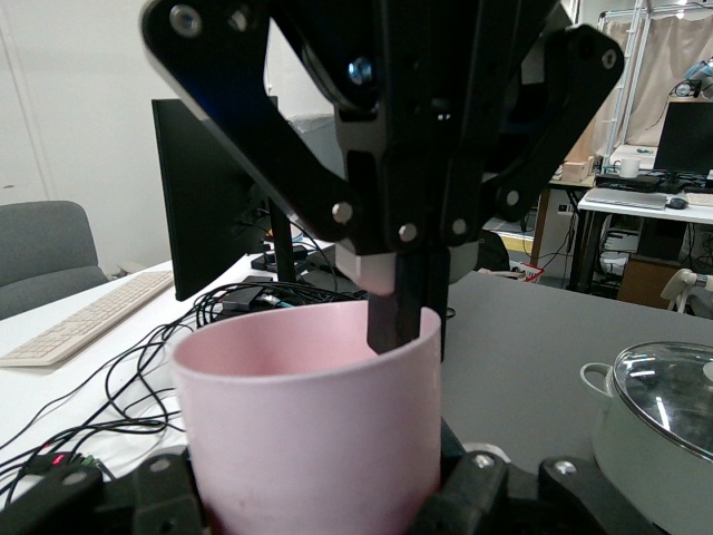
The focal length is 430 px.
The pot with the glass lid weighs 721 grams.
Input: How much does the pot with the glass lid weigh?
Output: The pot with the glass lid weighs 721 grams.
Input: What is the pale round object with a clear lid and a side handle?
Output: A cooking pot
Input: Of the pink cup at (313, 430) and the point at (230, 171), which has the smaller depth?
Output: The pink cup at (313, 430)
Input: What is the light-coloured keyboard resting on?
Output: The keyboard is resting on a white desk.
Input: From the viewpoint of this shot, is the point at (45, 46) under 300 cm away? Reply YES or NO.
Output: YES
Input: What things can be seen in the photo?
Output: There is a pink cup, a pot with a glass lid, a keyboard, monitors, black cables, a grey chair, desks and black robot grippers.
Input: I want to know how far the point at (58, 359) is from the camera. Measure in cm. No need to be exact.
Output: 81 cm
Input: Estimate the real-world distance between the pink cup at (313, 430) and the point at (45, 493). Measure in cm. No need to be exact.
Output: 7 cm
